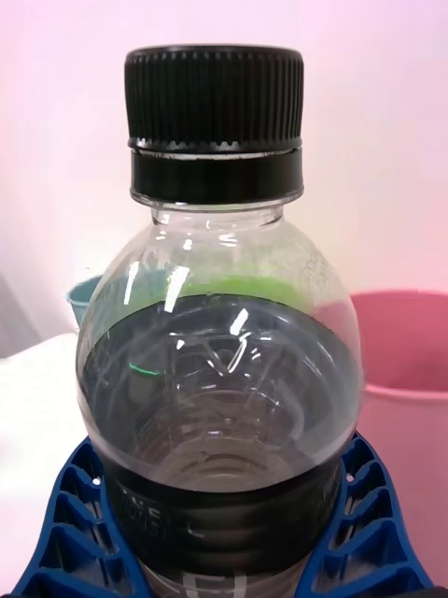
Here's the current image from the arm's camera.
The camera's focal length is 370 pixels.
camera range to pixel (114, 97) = 52.2 centimeters
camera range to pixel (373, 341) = 34.6 centimeters
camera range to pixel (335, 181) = 36.8 centimeters
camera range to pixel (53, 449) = 53.4 centimeters
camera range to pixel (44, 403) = 65.5 centimeters
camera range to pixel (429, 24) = 28.1 centimeters
